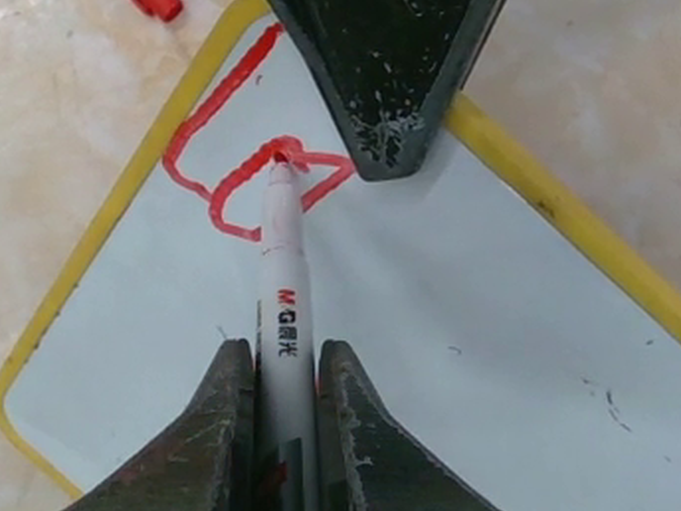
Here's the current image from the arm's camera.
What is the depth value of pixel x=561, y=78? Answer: around 355 millimetres
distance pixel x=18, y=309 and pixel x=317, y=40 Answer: around 219 millimetres
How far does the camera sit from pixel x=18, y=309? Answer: around 326 millimetres
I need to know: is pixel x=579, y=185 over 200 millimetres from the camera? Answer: yes
